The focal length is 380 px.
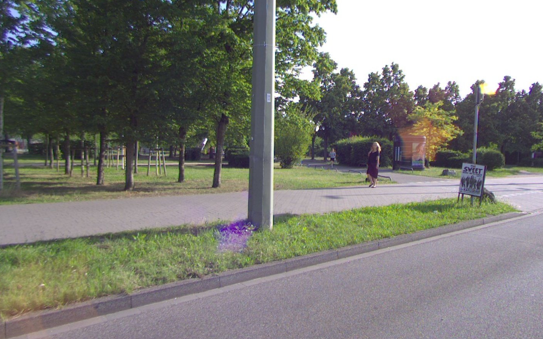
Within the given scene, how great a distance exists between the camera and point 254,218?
6725mm

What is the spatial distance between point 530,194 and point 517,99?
49886 millimetres

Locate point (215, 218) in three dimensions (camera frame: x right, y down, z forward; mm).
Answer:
(-1063, 903, 7503)

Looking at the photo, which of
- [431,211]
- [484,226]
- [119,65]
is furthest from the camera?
[119,65]

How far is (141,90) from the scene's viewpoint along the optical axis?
1004 centimetres

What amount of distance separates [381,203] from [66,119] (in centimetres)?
858

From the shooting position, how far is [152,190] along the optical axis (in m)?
11.6

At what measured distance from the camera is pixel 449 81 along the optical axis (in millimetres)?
53891

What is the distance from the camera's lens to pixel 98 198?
9.62 metres

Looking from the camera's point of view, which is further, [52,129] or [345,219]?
[52,129]

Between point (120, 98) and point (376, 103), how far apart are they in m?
45.7

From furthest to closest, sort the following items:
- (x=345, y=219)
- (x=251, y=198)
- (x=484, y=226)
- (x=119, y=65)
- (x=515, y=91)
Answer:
(x=515, y=91) > (x=119, y=65) > (x=484, y=226) > (x=345, y=219) > (x=251, y=198)

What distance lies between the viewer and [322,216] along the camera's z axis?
7906 mm

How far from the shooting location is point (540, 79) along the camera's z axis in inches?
2175

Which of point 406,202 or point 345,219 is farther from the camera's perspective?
point 406,202

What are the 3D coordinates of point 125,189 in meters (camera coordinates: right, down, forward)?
(-4.10, 0.54, 11.10)

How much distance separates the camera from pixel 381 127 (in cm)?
4883

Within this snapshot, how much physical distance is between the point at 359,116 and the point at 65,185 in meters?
51.3

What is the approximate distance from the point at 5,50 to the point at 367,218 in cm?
948

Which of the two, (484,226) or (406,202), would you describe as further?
(406,202)

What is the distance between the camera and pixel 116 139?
11.5 metres

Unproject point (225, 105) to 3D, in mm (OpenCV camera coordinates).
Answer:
(-1529, -2066, 12864)

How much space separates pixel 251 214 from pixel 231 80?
5.06 meters
